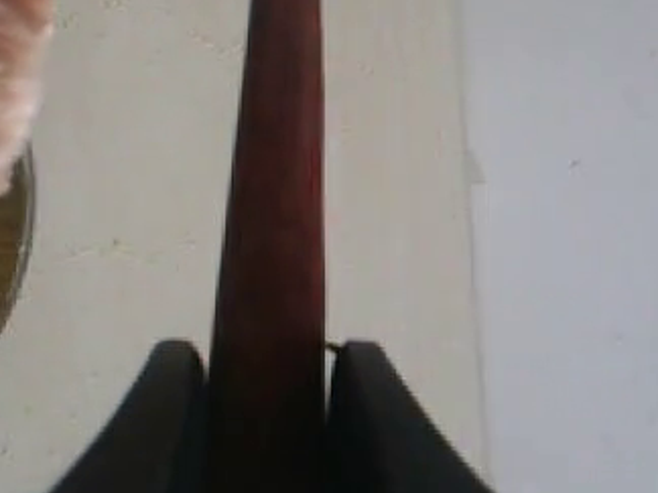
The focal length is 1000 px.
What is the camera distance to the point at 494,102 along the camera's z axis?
1.860 feet

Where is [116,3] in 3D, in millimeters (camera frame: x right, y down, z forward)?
(-81, -92, 370)

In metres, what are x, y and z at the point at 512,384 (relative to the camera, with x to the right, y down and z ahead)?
(0.113, 0.084, 0.640)

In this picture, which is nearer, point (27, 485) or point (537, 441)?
point (27, 485)

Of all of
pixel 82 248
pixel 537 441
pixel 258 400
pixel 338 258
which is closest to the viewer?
pixel 258 400

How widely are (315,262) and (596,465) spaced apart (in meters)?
0.55

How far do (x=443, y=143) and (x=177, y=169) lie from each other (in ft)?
0.66

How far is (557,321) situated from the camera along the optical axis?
1.963 feet

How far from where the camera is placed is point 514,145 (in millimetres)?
568

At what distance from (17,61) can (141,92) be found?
0.23 metres

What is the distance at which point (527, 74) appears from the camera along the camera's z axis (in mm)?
546

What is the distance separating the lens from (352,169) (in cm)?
50.3

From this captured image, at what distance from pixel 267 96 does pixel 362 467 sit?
0.139ft

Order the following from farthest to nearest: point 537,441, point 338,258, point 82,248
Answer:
point 537,441 → point 338,258 → point 82,248

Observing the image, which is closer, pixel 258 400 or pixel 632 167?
pixel 258 400

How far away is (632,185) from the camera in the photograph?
531 mm

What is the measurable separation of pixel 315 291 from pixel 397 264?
17.42 inches

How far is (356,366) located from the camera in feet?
0.36

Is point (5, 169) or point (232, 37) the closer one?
point (5, 169)

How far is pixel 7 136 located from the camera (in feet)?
0.54

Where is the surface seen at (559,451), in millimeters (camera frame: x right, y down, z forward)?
(139, 123, 636)

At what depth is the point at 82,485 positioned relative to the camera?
85mm

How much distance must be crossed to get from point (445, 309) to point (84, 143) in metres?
0.29
